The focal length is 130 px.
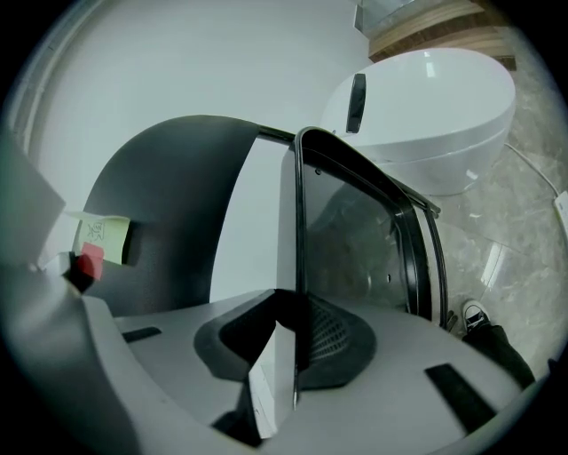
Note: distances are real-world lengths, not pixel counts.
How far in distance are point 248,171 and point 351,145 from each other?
43.7 cm

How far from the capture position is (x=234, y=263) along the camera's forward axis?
26.87 inches

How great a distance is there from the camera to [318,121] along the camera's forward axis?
1.999ft

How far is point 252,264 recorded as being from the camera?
28.19 inches

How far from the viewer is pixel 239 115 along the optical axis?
1.634 ft

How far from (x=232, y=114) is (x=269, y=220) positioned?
0.543 metres

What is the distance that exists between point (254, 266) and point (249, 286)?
14.5cm

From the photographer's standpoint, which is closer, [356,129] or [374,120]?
[374,120]

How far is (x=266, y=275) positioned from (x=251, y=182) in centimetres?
52.9

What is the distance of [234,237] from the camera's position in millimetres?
641

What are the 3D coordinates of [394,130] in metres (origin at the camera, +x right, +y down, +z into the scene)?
(0.283, -0.242, 0.247)

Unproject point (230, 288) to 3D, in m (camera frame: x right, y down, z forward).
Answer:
(-0.321, 0.378, 0.713)

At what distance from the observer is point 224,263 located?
0.666 metres

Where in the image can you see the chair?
[294, 266]

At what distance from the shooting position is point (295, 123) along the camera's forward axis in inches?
22.93

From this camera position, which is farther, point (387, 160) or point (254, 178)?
point (254, 178)

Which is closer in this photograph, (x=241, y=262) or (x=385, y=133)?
(x=385, y=133)

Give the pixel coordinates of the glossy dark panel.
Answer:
[360,239]

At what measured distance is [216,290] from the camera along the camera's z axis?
2.257 ft
